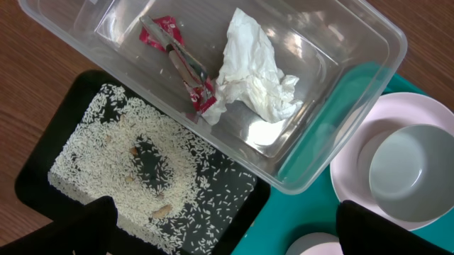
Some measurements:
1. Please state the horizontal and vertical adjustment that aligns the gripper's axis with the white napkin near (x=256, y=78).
Right by 3.3 cm, up by 0.7 cm
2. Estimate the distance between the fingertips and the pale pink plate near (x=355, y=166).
~27.6 cm
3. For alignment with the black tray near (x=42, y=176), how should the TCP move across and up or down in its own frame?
Left by 25.3 cm, down by 12.5 cm
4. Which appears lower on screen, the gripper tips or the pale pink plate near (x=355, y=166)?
The gripper tips
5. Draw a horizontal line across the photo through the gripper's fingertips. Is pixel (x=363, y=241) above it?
No
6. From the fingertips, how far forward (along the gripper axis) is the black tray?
~17.9 cm
